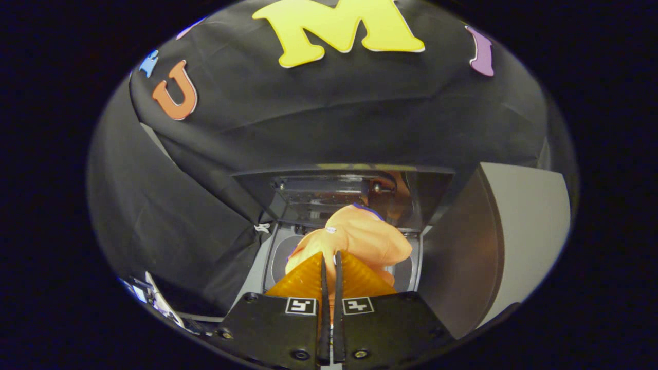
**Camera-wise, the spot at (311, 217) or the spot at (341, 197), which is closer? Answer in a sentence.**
Of the spot at (311, 217) and the spot at (341, 197), the shallower in depth is the spot at (341, 197).

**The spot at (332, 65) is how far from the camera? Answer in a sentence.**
The spot at (332, 65) sits 11.9 inches from the camera.

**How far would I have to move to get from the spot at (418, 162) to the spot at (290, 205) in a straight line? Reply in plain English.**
Straight-line distance, the spot at (418, 162) to the spot at (290, 205): 19.8 inches.

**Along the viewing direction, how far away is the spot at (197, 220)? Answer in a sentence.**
The distance from the camera to the spot at (197, 220) is 28.8 inches.

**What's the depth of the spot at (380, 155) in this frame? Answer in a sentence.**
The range from the camera to the spot at (380, 155) is 22.3 inches.

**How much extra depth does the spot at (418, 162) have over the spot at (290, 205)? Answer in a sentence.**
Measured from the camera, the spot at (418, 162) sits behind the spot at (290, 205) by 10.0 inches.

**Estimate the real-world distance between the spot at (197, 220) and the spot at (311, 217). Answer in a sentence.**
The distance of the spot at (197, 220) from the spot at (311, 217) is about 35.2 inches.

